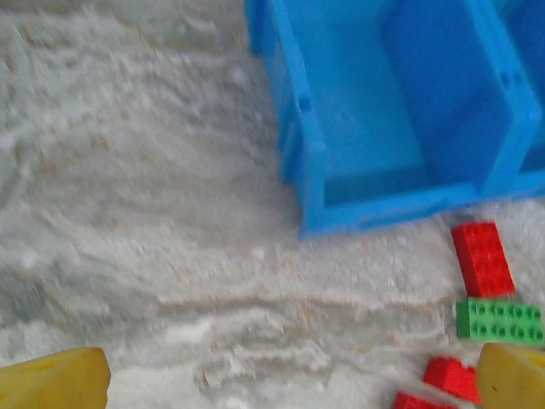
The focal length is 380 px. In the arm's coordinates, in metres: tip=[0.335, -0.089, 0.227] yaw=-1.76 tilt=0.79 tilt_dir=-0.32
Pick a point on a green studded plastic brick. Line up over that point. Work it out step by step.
Green studded plastic brick: at (482, 321)
Spot straight below the gripper: (256, 359)
Offset right in the image ≈ 0.178 m
Offset up in the image ≈ 0.028 m
Image right, in the arm's axes = (cos(yaw), sin(yaw)) = (cos(-1.76), sin(-1.76)) = (-0.188, -0.982)
Image up, in the arm's axes = (-sin(yaw), cos(yaw)) = (0.982, -0.188)
Move = offset right * image right + offset up * image up = 0.178 * (-0.188, -0.982) + 0.028 * (0.982, -0.188) = (-0.006, -0.180) m
Goal = tip + move = (0.335, -0.089) + (-0.006, -0.180) = (0.329, -0.269) m
Length of the move = sqrt((-0.006)^2 + (-0.180)^2) = 0.180 m
Already lined up (within 0.02 m)? 0.180 >= 0.02, so no
